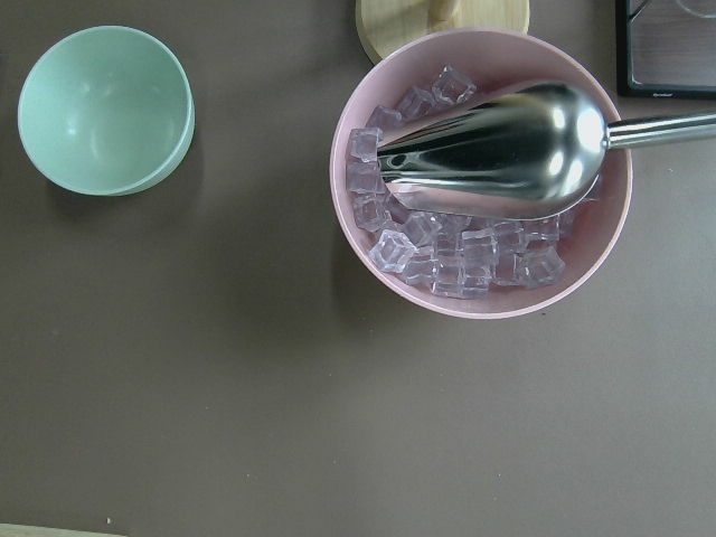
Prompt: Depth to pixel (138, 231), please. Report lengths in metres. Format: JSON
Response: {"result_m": 0.439}

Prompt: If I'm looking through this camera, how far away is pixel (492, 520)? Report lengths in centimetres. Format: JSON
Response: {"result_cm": 40.6}

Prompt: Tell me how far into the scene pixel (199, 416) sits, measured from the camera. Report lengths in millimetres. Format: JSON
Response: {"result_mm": 421}

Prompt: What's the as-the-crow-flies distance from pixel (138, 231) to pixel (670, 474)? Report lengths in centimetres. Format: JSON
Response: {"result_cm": 47.6}

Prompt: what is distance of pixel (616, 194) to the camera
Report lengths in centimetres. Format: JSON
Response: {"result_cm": 34.5}

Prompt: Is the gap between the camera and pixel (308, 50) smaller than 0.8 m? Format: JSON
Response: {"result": true}

